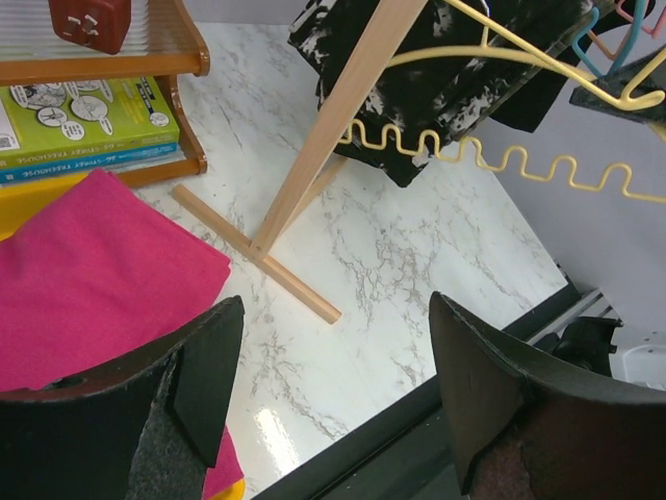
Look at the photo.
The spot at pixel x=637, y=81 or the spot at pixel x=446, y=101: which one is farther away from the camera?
the spot at pixel x=446, y=101

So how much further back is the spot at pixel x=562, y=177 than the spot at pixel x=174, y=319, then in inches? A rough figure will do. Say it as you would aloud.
seventeen inches

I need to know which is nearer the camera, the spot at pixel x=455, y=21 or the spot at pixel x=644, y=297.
the spot at pixel x=455, y=21

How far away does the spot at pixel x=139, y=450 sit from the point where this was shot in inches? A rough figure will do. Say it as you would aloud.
three inches

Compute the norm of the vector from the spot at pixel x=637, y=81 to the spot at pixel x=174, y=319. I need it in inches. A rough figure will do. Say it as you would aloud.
seventeen inches

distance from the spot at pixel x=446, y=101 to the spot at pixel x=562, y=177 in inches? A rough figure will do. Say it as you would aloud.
twenty inches

